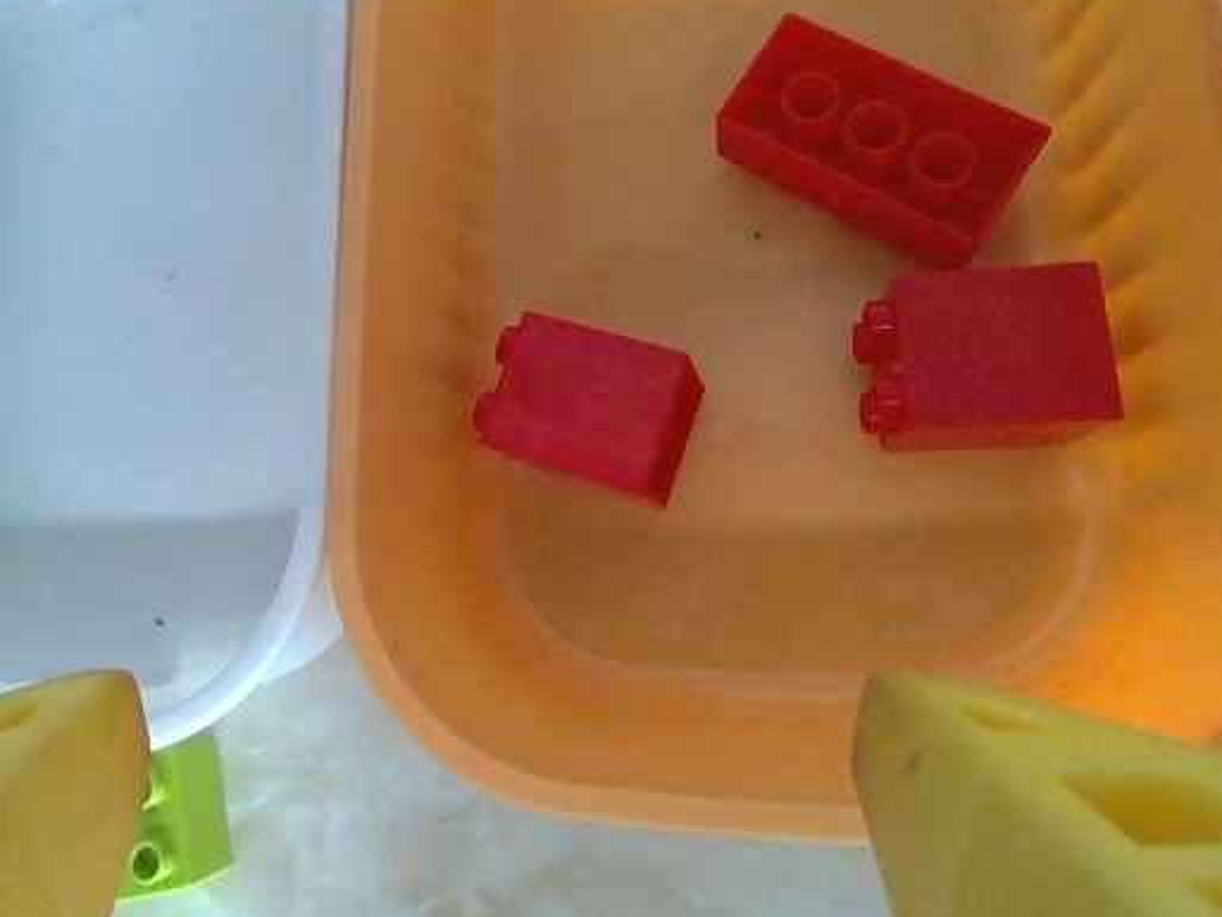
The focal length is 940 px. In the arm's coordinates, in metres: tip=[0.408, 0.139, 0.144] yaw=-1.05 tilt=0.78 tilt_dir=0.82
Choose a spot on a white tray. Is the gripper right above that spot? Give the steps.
White tray: at (44, 258)
Spot straight below the gripper: (658, 675)
Error right in the image ≈ -0.180 m
Error up in the image ≈ 0.122 m
Image right, in the arm's axes = (cos(yaw), sin(yaw)) = (cos(-1.05), sin(-1.05)) = (0.498, -0.867)
Image up, in the arm's axes = (-sin(yaw), cos(yaw)) = (0.867, 0.498)
Move = error right × image right + error up × image up = -0.180 × (0.498, -0.867) + 0.122 × (0.867, 0.498) = (0.016, 0.217) m
New position = tip + move = (0.408, 0.139) + (0.016, 0.217) = (0.424, 0.356) m
Length of the move = √(0.016² + 0.217²) = 0.218 m
Lined up (within 0.02 m)? 0.218 ≥ 0.02, so no
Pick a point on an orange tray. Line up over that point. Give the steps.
Orange tray: at (687, 568)
Spot straight below the gripper: (658, 675)
Error right in the image ≈ 0.008 m
Error up in the image ≈ 0.023 m
Image right, in the arm's axes = (cos(yaw), sin(yaw)) = (cos(-1.05), sin(-1.05)) = (0.498, -0.867)
Image up, in the arm's axes = (-sin(yaw), cos(yaw)) = (0.867, 0.498)
Move = error right × image right + error up × image up = 0.008 × (0.498, -0.867) + 0.023 × (0.867, 0.498) = (0.024, 0.005) m
New position = tip + move = (0.408, 0.139) + (0.024, 0.005) = (0.432, 0.144) m
Length of the move = √(0.024² + 0.005²) = 0.025 m
Lined up before the move (within 0.02 m)? 0.025 ≥ 0.02, so no
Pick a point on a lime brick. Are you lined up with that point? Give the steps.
Lime brick: at (175, 832)
Spot straight below the gripper: (658, 675)
Error right in the image ≈ -0.111 m
Error up in the image ≈ -0.035 m
Image right, in the arm's axes = (cos(yaw), sin(yaw)) = (cos(-1.05), sin(-1.05)) = (0.498, -0.867)
Image up, in the arm's axes = (-sin(yaw), cos(yaw)) = (0.867, 0.498)
Move = error right × image right + error up × image up = -0.111 × (0.498, -0.867) + (-0.035) × (0.867, 0.498) = (-0.086, 0.079) m
New position = tip + move = (0.408, 0.139) + (-0.086, 0.079) = (0.322, 0.218) m
Length of the move = √((-0.086)² + 0.079²) = 0.117 m
Lined up (within 0.02 m)? 0.117 ≥ 0.02, so no
